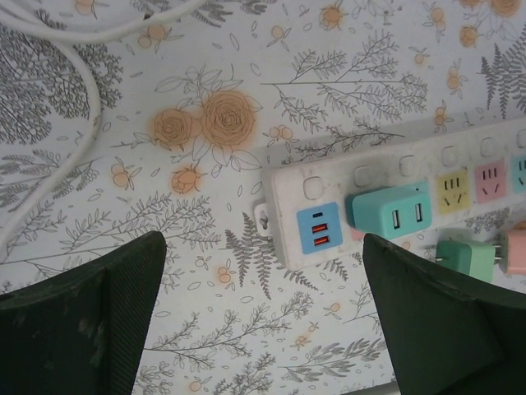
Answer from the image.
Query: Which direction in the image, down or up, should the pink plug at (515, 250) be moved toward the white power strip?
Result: up
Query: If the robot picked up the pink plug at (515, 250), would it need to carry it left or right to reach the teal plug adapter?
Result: left
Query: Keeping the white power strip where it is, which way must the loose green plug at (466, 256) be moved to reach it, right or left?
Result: left
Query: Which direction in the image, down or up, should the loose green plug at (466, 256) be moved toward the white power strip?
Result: up
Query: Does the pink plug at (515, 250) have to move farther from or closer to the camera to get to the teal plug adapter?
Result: closer
